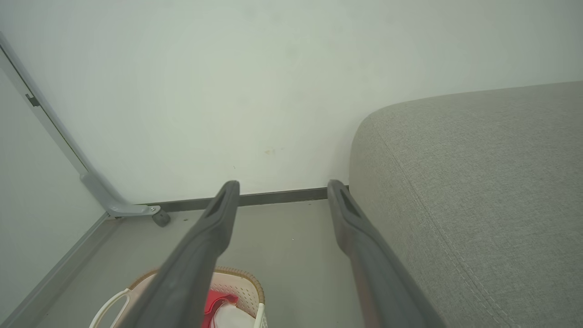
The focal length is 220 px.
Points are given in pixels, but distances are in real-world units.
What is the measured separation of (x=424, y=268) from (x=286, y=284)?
37.6 cm

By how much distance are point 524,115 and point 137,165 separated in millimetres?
929

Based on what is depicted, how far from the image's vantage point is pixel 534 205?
0.198 meters

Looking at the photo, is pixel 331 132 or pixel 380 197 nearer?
pixel 380 197

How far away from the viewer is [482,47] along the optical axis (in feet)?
1.471

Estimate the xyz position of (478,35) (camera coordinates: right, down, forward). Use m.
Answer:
(0.388, -0.305, 0.436)

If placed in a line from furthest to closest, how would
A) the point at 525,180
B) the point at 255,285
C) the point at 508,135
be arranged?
the point at 255,285, the point at 508,135, the point at 525,180

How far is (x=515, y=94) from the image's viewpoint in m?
0.375

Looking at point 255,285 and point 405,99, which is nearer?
point 255,285

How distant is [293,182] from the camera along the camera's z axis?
710mm

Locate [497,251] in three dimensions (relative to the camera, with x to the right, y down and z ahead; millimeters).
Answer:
(179, 61, 185)

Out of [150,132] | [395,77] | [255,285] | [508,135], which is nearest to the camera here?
[508,135]

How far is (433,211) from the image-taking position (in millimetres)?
243

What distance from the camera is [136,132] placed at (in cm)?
63.1

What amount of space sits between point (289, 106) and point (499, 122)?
412mm

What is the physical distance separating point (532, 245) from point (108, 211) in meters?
1.024

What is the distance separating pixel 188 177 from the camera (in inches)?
28.30

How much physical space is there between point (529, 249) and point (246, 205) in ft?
2.310

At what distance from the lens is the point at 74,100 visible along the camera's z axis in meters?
0.578

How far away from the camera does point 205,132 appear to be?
619 mm

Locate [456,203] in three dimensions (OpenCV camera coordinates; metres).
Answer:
(0.176, 0.024, 0.234)

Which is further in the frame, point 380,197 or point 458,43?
point 458,43

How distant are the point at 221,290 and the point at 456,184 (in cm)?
45.9
